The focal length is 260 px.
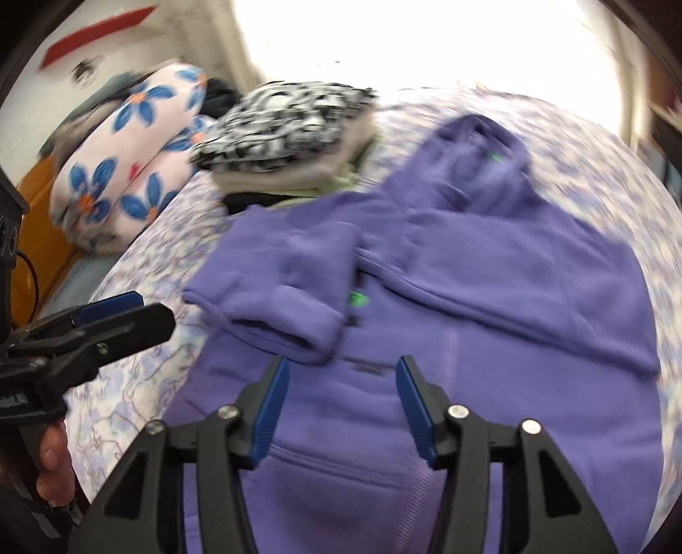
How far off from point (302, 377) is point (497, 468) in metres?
0.17

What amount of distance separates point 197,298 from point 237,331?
0.168 ft

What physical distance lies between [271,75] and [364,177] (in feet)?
3.65

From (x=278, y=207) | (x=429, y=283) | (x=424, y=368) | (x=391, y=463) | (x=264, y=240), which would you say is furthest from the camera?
(x=278, y=207)

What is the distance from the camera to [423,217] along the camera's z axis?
293 millimetres

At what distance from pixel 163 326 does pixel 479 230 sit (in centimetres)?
30.1

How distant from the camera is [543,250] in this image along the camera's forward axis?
22.5 centimetres

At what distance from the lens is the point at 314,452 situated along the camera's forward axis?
16.0 centimetres

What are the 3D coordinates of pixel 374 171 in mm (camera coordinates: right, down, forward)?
(57, -215, 424)

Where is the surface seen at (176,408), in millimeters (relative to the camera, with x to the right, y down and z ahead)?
(-165, 114, 204)

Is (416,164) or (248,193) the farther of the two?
(248,193)

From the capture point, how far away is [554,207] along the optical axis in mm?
265

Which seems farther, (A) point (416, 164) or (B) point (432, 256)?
(A) point (416, 164)

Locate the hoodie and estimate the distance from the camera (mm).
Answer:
[512, 290], 208 mm

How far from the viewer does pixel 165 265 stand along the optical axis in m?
0.41

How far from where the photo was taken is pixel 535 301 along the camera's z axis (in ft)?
0.64

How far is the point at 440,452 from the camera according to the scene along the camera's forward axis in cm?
6.1

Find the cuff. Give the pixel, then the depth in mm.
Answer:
(299, 328), 205 mm

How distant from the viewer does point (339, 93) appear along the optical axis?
0.38 metres
